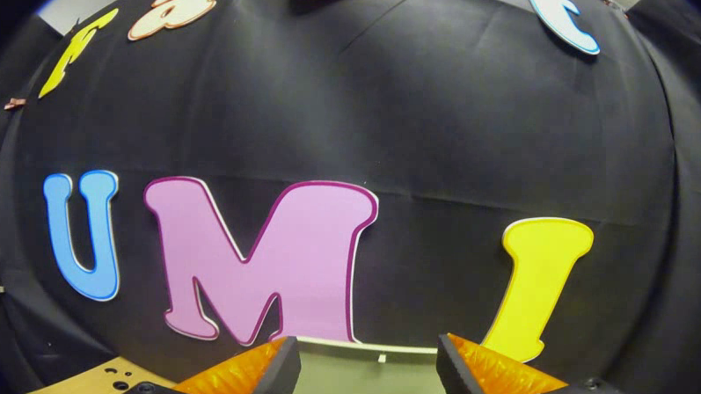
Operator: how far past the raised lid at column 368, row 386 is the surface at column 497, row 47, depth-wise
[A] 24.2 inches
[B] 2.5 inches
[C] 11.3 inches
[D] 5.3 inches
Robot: [D]
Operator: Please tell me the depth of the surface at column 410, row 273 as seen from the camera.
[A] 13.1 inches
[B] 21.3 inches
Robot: [A]
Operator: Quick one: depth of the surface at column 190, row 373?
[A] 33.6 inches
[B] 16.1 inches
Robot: [B]
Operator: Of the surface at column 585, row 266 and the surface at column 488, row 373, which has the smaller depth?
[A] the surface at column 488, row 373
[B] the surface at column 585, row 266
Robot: [A]
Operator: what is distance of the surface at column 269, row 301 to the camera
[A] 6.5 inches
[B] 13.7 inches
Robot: [B]
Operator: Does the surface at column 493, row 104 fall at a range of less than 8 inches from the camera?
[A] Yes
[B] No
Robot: [B]
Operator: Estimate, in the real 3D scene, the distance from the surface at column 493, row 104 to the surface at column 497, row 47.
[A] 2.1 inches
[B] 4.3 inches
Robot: [B]
